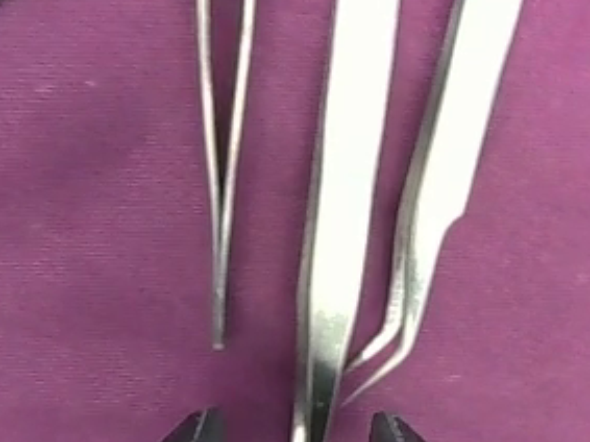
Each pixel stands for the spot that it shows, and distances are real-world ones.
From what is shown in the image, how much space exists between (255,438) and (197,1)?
79 mm

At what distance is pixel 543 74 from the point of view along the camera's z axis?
148mm

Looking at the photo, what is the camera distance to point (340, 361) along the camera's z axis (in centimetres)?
15.1

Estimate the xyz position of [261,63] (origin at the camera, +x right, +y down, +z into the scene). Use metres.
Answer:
(-0.005, -0.026, 0.140)

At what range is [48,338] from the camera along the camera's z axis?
0.145 meters

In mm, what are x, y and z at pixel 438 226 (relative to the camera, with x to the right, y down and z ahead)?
(25, 1, 145)

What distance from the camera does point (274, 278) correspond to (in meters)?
0.149

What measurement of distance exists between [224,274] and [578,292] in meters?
0.069

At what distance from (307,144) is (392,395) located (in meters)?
0.051

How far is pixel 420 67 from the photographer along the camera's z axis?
144 mm

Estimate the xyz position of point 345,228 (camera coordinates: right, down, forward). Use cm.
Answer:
(0.9, 0.2, 14.5)

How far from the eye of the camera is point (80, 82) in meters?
0.136

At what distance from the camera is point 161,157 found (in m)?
0.141

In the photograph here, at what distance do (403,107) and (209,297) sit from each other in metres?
0.048

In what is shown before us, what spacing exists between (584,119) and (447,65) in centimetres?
3.0

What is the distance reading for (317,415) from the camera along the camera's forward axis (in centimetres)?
15.3

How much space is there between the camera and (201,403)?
152 millimetres

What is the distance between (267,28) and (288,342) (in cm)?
5.5
